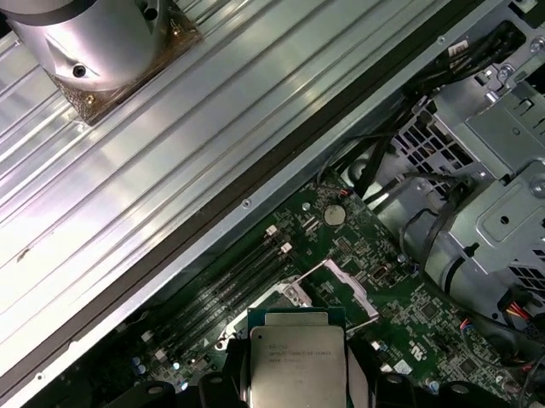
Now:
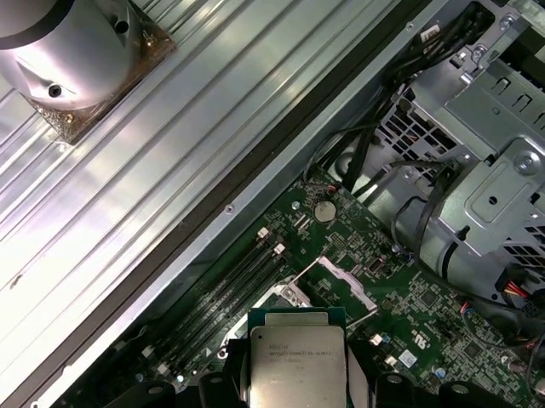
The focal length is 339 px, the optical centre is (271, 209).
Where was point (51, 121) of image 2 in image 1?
[72, 100]
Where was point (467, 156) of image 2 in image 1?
[482, 174]
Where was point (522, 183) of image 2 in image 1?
[535, 205]
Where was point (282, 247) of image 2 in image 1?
[289, 246]
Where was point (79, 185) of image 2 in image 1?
[93, 167]
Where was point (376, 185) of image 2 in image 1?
[387, 194]
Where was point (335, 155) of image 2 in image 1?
[350, 160]
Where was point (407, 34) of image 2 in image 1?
[438, 47]
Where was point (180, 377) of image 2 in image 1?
[176, 365]
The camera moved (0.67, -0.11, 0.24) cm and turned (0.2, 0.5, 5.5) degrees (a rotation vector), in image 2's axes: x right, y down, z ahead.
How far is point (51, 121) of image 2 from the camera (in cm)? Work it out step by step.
Same point in image 1: (72, 100)
Lens distortion: small
Corrected for the turn = (72, 100) rotated by (-0.2, -0.5, -5.5) degrees = (59, 121)
Parallax in x = 59 - 51 = 8 px, too small to triangulate
Depth by eye ≈ 36.2 cm
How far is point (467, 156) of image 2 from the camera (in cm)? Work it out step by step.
Same point in image 1: (482, 174)
Lens distortion: small
Corrected for the turn = (482, 174) rotated by (-0.2, -0.5, -5.5) degrees = (474, 156)
Parallax in x = 474 - 467 = 7 px, too small to triangulate
Depth by eye ≈ 24.7 cm
